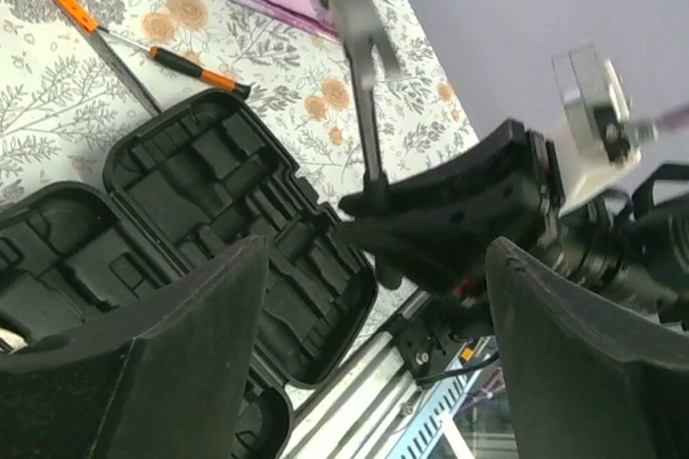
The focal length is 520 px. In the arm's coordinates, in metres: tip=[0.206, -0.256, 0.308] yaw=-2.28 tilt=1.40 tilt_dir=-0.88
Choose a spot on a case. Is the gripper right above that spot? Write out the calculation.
Case: at (202, 180)
Spot straight below the gripper: (65, 349)
Offset right in the image ≈ 0.066 m
Offset up in the image ≈ 0.142 m
Image right, in the arm's axes = (cos(yaw), sin(yaw)) = (cos(-2.28), sin(-2.28)) = (-0.651, -0.759)
Image up, in the arm's axes = (-sin(yaw), cos(yaw)) = (0.759, -0.651)
Move = offset right × image right + offset up × image up = 0.066 × (-0.651, -0.759) + 0.142 × (0.759, -0.651) = (0.065, -0.143) m
Target = tip + move = (0.206, -0.256) + (0.065, -0.143) = (0.271, -0.399) m
Distance to move = √(0.065² + (-0.143)²) = 0.157 m
Lined up (within 0.02 m)? 0.157 ≥ 0.02, so no
